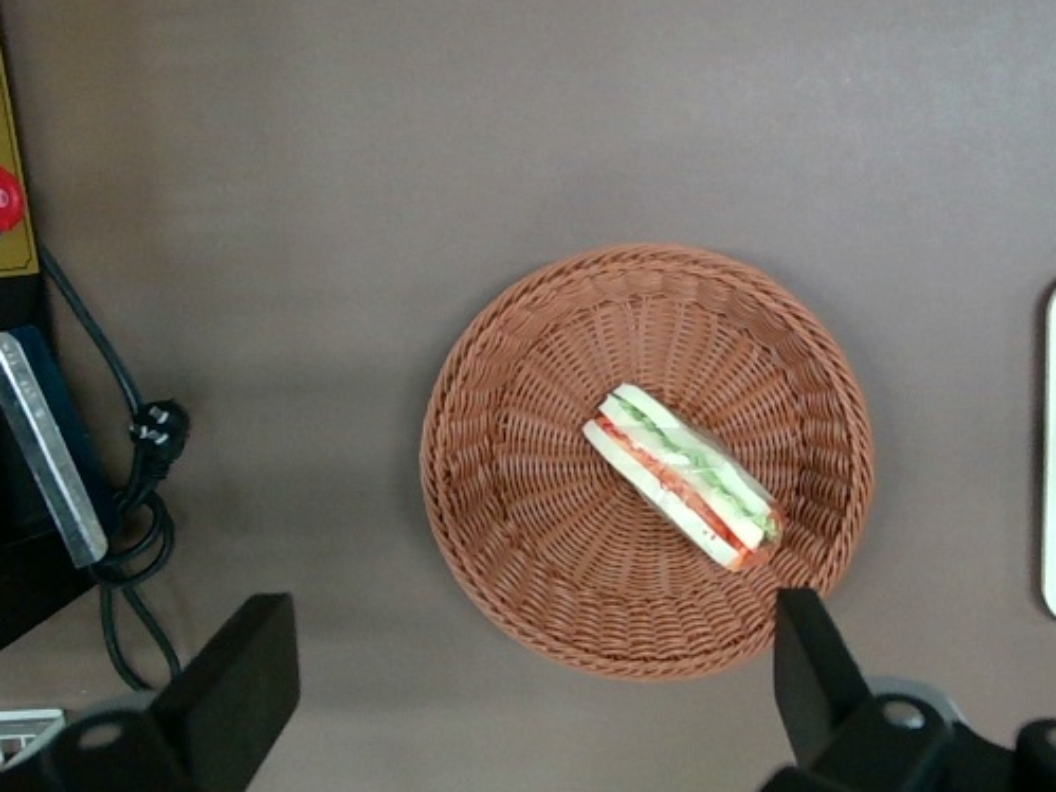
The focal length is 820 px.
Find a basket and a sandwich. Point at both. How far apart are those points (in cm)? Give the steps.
Basket: at (536, 488), depth ≈ 57.8 cm
Sandwich: at (684, 475), depth ≈ 49.5 cm
Offset across the image ≈ 10.2 cm
Depth offset = 57.8 − 49.5 = 8.3 cm
Distance = √(offset across the image² + depth offset²) = √(10.2² + 8.3²) = 13.2 cm
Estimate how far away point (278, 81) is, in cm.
55.1
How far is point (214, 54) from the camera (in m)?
0.549
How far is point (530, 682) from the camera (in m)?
0.615
